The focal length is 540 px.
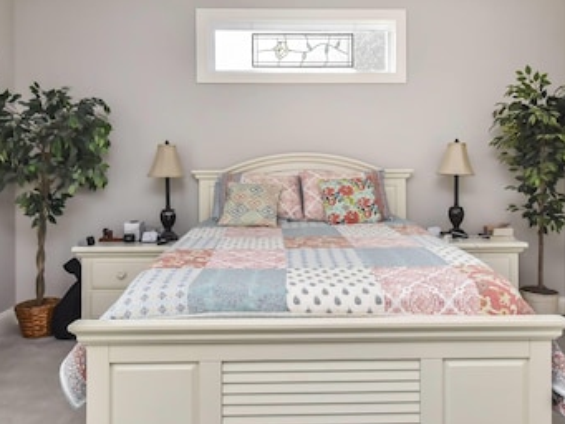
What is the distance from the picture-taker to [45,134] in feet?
12.0

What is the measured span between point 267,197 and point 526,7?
2479mm

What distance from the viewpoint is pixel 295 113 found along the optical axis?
4.13 m

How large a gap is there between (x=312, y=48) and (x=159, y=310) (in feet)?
9.87

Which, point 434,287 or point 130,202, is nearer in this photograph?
point 434,287

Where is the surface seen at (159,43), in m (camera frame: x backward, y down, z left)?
(-4.15, -1.21, 0.89)

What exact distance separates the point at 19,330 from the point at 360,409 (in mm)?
3015

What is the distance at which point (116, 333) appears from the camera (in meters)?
1.61

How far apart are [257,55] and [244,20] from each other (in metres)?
0.25

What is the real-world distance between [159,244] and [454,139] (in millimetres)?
2283

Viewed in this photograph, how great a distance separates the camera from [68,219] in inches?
162

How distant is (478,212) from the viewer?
4.10 m

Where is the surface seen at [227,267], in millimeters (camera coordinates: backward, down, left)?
(-1963, 205, 196)

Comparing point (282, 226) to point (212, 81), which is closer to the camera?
point (282, 226)

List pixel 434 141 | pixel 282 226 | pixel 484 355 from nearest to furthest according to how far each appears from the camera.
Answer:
pixel 484 355
pixel 282 226
pixel 434 141

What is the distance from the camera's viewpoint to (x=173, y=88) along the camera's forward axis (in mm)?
4141

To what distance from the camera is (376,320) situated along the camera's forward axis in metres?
1.64

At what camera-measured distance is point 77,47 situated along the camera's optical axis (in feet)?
13.6

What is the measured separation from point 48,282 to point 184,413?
2.84 meters

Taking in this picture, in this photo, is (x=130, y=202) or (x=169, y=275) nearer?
(x=169, y=275)

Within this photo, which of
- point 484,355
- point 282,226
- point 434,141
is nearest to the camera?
point 484,355

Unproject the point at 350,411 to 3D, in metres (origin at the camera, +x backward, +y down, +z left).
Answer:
(-1.66, 0.64, -0.22)

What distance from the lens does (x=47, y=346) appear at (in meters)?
3.42
